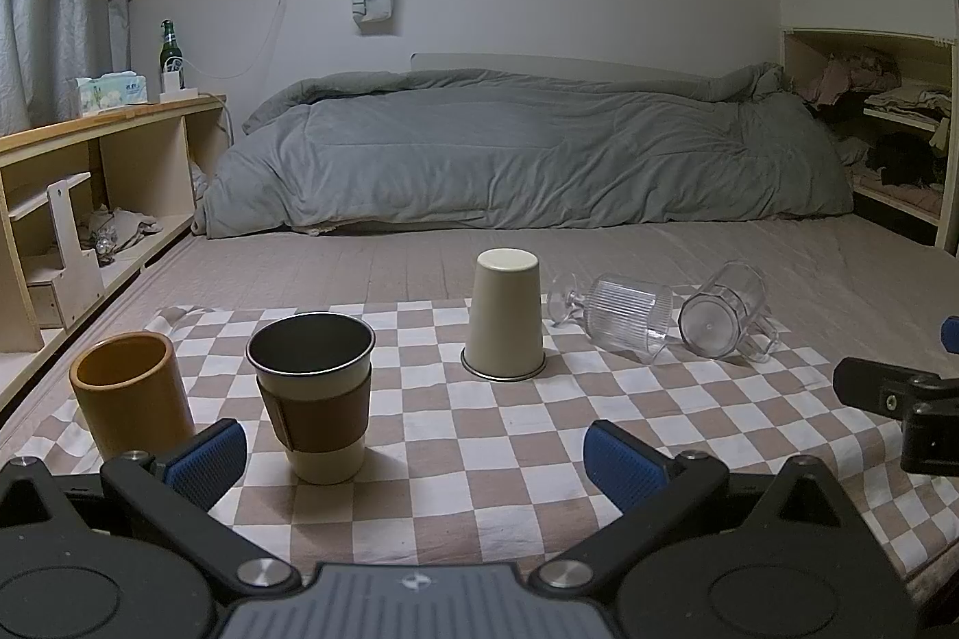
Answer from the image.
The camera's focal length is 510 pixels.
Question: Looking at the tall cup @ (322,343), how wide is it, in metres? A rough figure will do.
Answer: Close to 0.07 m.

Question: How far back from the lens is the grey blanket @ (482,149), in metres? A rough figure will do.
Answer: The grey blanket @ (482,149) sits about 1.16 m away.

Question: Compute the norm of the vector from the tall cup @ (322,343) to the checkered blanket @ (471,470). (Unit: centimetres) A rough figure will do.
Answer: About 14 cm, straight-line.

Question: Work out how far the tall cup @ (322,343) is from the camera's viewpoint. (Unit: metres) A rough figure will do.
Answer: Depth: 0.36 m.

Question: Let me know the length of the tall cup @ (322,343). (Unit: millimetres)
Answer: 118 mm, roughly.

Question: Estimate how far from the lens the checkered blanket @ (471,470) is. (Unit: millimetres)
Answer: I'd estimate 355 mm.

